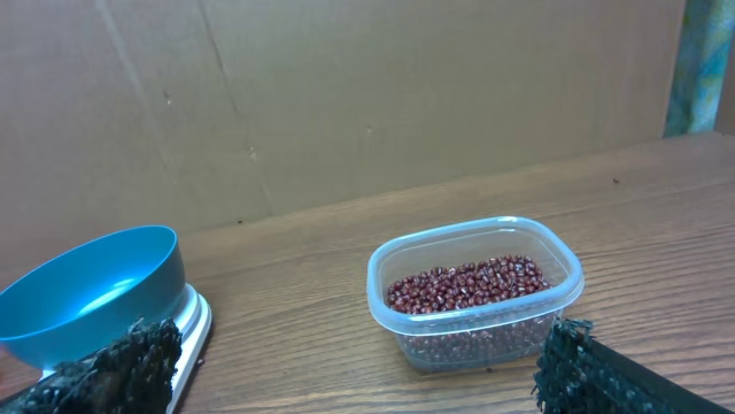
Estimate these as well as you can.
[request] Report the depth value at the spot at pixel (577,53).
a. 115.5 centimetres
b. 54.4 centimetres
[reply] b
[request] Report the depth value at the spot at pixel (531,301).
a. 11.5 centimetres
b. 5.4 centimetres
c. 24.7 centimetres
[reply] c
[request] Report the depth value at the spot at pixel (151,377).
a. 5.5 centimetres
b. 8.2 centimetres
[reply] b
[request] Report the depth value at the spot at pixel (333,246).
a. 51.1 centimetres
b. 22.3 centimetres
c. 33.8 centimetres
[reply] a
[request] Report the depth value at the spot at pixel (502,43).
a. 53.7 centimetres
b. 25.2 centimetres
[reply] a
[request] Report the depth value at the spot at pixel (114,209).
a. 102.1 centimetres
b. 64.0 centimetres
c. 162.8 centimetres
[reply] b
